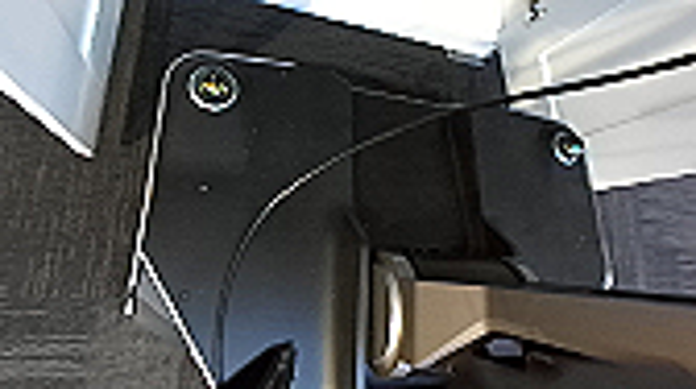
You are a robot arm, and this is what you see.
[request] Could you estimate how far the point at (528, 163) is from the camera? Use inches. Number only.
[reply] 22.4
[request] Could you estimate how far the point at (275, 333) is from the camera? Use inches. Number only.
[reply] 15.0
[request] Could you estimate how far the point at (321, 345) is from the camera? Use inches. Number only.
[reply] 15.3
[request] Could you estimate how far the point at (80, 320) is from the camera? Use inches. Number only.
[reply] 22.8
